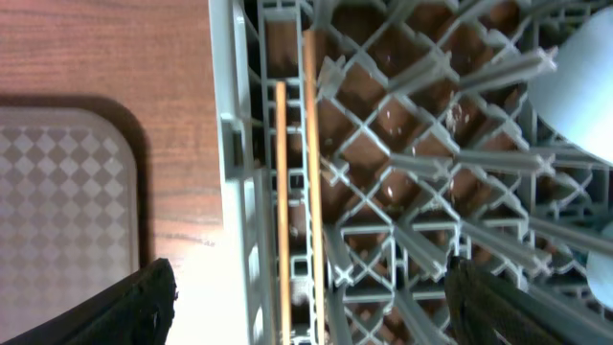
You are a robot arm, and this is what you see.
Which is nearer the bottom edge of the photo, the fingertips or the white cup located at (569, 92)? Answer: The fingertips
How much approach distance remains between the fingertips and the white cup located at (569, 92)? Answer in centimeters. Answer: Roughly 10.3cm
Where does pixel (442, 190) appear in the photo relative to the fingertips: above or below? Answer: Above
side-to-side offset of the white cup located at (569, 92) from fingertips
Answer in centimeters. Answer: Right: 14.7cm
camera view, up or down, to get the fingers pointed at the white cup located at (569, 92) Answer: Up
